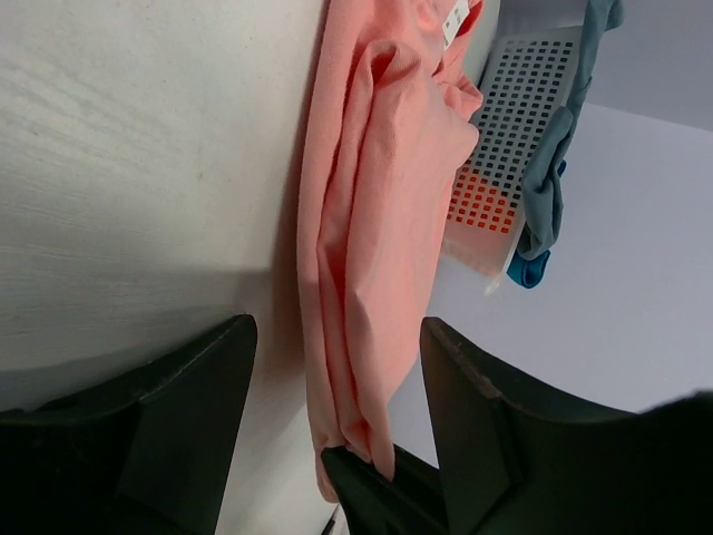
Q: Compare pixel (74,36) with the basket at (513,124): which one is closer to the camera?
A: Pixel (74,36), by the look of it.
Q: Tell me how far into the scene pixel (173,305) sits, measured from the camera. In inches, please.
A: It's 4.3 inches away.
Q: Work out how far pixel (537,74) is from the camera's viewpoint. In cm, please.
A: 51.9 centimeters or so.
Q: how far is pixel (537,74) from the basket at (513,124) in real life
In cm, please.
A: Just about 6.7 centimeters.
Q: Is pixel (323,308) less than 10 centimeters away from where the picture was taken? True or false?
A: false
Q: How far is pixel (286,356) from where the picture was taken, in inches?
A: About 8.0 inches from the camera.
